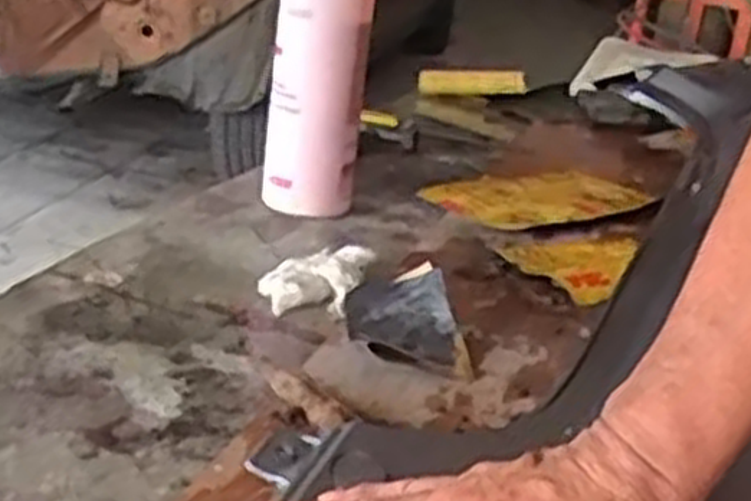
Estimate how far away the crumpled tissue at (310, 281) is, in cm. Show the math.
Opposite edges: (259, 279), (374, 262)
Physical size: about 8.4 cm
Apparent size = sqrt((374 - 259)^2 + (279 - 262)^2) = 116 px
Focal length: about 1110 px
Depth = focal length * physical size / apparent size = 1110 * 8.4 / 116 = 80.4 cm
